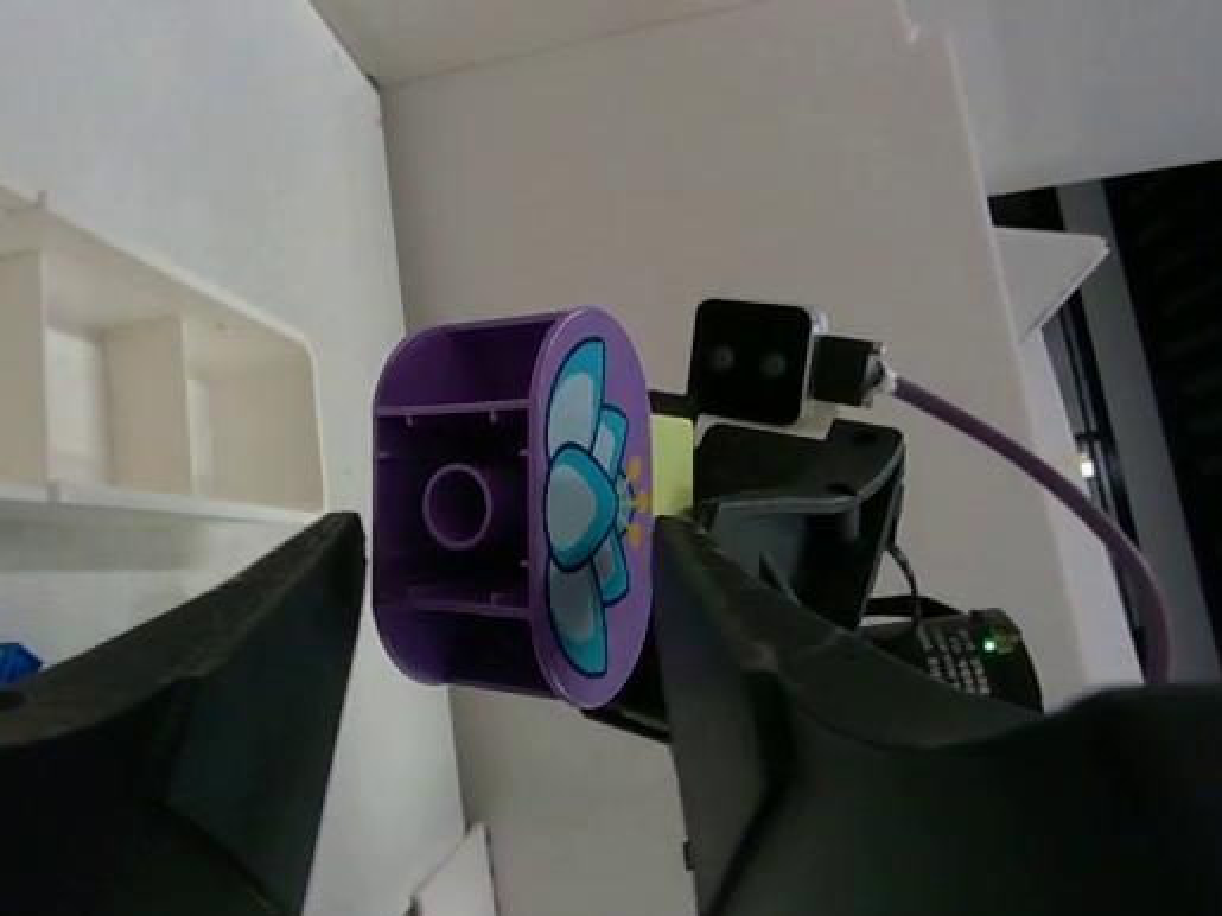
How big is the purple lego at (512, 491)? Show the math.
True size ≈ 5.6 cm
Endpoints: (512, 321), (512, 689)
Apparent size = 689 - 321 = 368 px
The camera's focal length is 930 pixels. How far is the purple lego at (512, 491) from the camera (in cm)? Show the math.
Depth = focal length · true size / apparent size = 930 · 5.6 / 368 = 14.2 cm
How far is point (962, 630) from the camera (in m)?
0.300
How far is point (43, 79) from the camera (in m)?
0.393
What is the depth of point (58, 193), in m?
0.391
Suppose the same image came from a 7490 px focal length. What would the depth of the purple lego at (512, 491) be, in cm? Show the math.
Depth = focal length · true size / apparent size = 7490 · 5.6 / 368 = 114.0 cm
